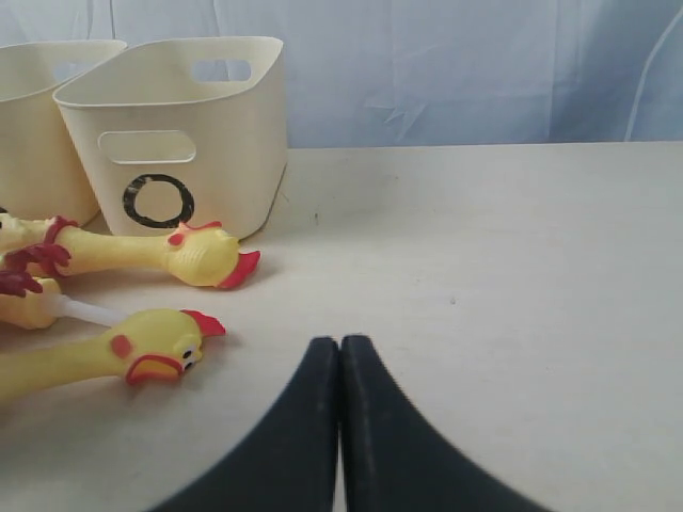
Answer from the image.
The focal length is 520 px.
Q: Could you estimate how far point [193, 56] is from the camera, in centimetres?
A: 64.1
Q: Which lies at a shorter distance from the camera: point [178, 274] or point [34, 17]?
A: point [178, 274]
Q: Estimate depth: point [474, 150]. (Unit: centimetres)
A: 66.4
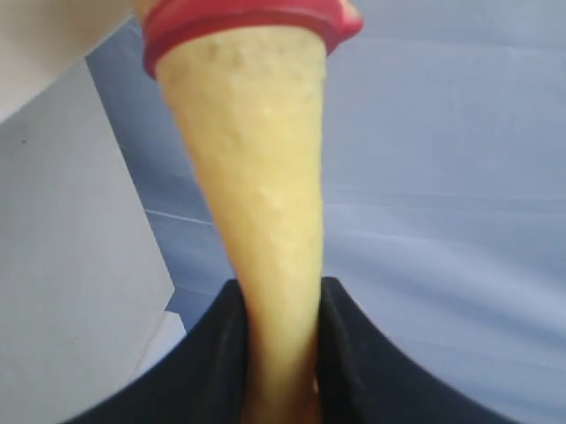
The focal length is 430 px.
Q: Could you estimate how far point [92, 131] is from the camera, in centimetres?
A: 42.7
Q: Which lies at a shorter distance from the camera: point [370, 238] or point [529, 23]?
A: point [529, 23]
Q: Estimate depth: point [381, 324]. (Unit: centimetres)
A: 73.1
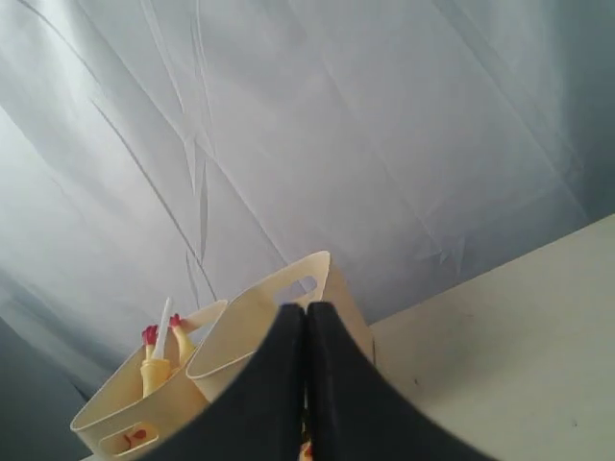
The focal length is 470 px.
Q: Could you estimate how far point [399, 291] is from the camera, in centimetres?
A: 85.6
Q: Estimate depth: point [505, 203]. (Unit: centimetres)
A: 77.4
